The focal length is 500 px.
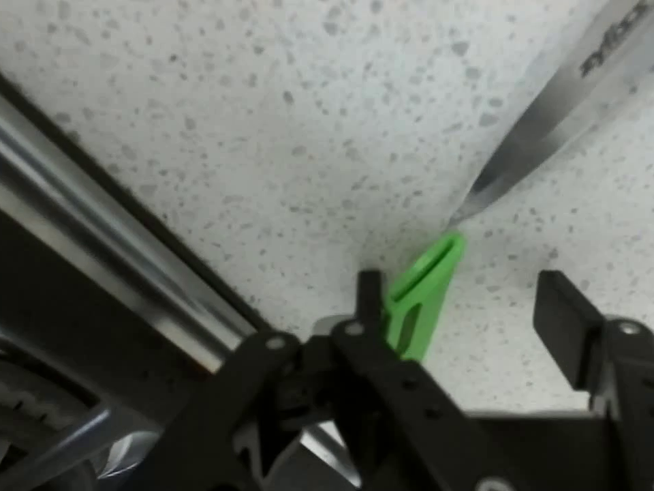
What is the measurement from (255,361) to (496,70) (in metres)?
0.091

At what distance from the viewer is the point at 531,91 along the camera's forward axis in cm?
12.6

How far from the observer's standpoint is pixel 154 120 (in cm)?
13.3

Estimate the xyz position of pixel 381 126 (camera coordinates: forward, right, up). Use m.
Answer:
(0.133, 0.015, 0.032)

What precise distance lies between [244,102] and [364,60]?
3.2 centimetres

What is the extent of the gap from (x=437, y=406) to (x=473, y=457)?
16 millimetres

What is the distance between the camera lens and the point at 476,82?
0.411ft

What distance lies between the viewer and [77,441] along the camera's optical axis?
145mm

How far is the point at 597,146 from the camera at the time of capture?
0.445ft

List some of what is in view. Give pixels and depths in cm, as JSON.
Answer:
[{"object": "green cover", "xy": [433, 292], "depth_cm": 15.7}, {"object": "knife", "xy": [552, 126], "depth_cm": 12.8}]

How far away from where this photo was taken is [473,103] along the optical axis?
12.9cm

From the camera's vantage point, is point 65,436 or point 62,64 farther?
point 65,436

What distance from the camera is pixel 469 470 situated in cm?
7.0

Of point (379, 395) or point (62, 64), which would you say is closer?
point (379, 395)

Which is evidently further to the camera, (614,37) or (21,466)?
(21,466)

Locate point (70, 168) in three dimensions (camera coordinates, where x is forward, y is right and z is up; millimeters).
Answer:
(133, -65, 19)

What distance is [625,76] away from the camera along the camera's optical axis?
119 millimetres
